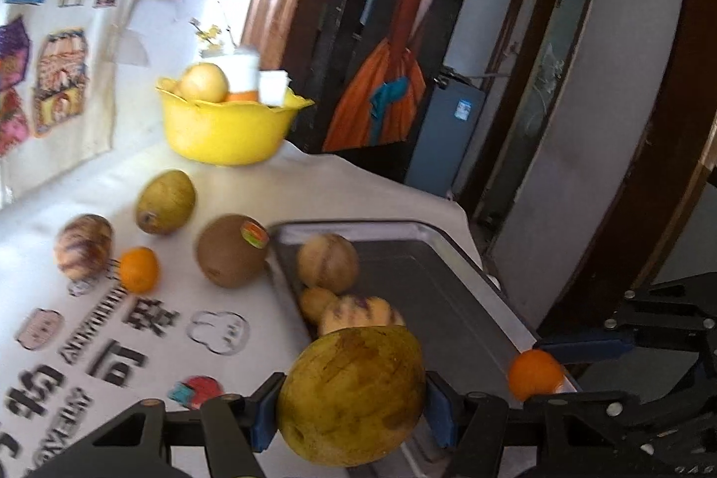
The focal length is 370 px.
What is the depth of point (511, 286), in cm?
142.8
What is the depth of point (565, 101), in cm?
120.3
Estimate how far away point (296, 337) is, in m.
0.242
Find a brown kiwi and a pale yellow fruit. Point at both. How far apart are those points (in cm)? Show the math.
Brown kiwi: pixel (232, 245), depth ≈ 24.3 cm
Pale yellow fruit: pixel (351, 400), depth ≈ 11.3 cm
Difference in the image plane ≈ 10.6 cm
Depth difference = 24.3 − 11.3 = 13.0 cm
Distance = √(difference in the image plane² + depth difference²) = √(10.6² + 13.0²) = 16.8 cm
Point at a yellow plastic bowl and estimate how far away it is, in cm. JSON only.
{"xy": [227, 133], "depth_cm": 38.9}
